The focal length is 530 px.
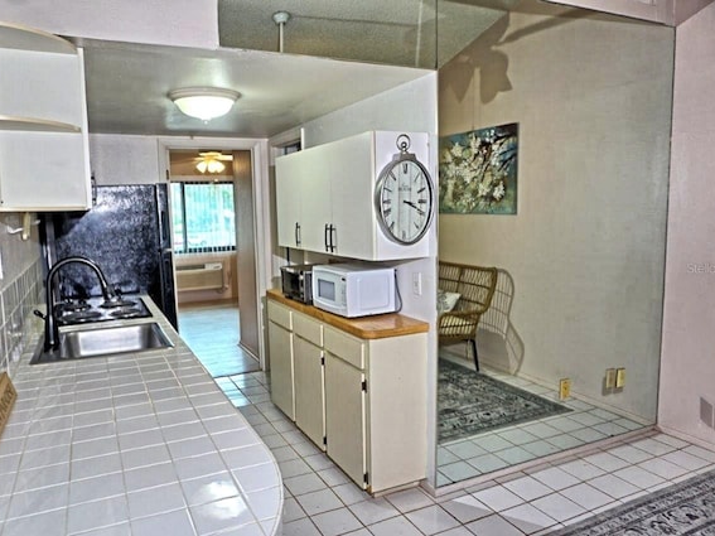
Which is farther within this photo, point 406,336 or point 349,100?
point 349,100

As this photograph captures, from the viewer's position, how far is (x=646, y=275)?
3434mm

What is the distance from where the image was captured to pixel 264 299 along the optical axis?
481cm

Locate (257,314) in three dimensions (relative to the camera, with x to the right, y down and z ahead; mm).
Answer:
(-933, 436, 4972)

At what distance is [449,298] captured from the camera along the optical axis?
347cm

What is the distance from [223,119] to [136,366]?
85.2 inches

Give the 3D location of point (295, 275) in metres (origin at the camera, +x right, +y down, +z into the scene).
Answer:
(-0.39, 0.05, 3.36)

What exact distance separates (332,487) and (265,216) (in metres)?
2.69

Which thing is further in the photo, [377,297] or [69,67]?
[377,297]

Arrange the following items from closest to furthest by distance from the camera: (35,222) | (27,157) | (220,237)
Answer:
(27,157)
(35,222)
(220,237)

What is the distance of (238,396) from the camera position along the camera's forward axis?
420cm

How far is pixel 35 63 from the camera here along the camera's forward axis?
1796 mm

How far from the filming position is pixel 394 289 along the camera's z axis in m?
2.96

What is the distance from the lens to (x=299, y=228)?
3423mm

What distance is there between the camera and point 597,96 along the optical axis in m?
3.60

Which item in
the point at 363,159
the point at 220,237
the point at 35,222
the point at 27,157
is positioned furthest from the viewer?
the point at 220,237

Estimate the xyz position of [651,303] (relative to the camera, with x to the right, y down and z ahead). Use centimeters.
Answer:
(186, 22, 343)

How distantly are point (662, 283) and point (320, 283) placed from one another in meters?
2.11

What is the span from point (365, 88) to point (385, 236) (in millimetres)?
868

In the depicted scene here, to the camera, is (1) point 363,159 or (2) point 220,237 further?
(2) point 220,237

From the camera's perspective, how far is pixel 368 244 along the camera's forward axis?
268 cm

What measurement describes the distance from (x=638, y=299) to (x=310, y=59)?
257 centimetres

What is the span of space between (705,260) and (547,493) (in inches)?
63.7
